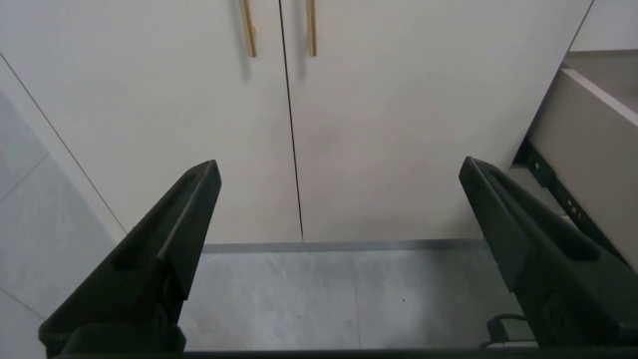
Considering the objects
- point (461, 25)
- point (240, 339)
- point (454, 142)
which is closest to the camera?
point (461, 25)

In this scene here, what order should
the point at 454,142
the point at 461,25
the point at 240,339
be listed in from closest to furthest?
the point at 461,25, the point at 454,142, the point at 240,339

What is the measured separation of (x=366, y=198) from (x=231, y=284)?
429 millimetres

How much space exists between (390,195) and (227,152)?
340mm

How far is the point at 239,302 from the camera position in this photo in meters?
0.803

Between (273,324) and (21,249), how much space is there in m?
0.504

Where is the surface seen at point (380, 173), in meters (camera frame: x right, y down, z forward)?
(0.122, -0.020, 0.631)

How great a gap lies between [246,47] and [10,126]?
39.8cm

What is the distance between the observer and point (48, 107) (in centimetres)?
50.5

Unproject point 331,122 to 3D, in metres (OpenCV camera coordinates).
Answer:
(0.023, -0.103, 0.546)

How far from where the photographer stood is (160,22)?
1.396 feet

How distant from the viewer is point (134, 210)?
0.681 metres

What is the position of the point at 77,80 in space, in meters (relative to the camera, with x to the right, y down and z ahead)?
(-0.361, -0.154, 0.477)

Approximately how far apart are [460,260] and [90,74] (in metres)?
0.898

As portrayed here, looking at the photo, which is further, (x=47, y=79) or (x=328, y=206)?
(x=328, y=206)

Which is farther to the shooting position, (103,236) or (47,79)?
(103,236)

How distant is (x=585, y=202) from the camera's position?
46.9 cm

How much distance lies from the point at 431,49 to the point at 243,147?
34.3 cm

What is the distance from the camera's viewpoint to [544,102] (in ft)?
1.786

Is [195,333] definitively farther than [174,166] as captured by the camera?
Yes

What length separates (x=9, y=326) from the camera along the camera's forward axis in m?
0.492

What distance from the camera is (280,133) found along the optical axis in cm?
56.0

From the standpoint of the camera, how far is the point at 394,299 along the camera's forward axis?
794 millimetres
